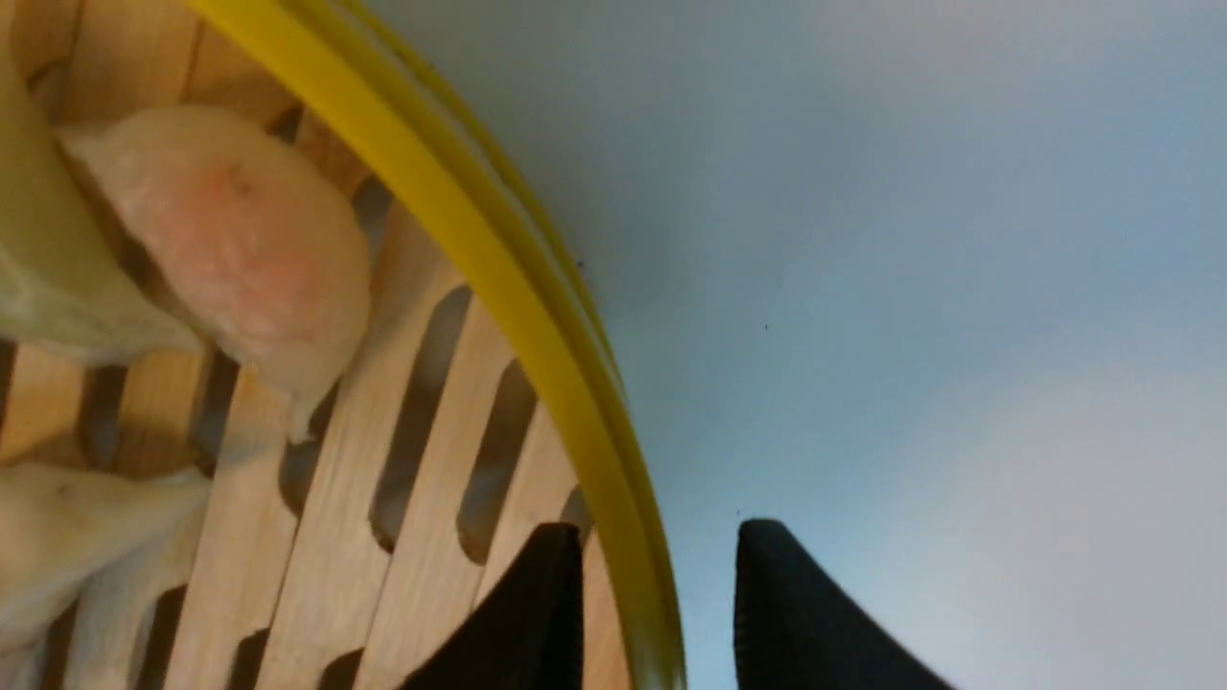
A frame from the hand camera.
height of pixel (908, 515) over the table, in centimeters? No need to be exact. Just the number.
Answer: 0
